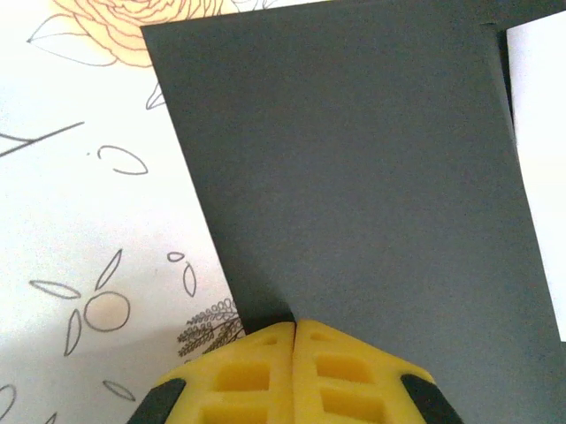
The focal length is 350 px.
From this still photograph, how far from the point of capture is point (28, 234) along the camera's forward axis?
7.0cm

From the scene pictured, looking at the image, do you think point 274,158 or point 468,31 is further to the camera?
point 468,31

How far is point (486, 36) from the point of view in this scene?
0.406ft

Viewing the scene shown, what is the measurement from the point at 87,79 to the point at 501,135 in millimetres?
135

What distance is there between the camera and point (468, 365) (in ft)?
0.409

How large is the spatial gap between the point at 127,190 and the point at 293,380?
5.4cm

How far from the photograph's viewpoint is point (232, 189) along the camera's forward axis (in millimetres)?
87

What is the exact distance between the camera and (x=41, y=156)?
0.071 m

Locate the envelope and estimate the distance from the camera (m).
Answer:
(354,177), 0.101 m

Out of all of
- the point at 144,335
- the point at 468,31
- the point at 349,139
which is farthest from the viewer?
the point at 468,31

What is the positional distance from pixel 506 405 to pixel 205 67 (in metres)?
0.162

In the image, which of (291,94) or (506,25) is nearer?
(291,94)

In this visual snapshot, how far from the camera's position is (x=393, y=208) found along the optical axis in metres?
0.107

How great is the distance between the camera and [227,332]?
0.088 metres

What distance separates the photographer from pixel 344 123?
0.099 m

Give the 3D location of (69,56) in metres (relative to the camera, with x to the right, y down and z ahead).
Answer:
(-0.046, -0.033, 0.072)

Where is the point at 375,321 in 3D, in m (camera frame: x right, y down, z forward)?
(0.028, 0.034, 0.106)

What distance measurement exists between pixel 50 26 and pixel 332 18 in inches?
2.73
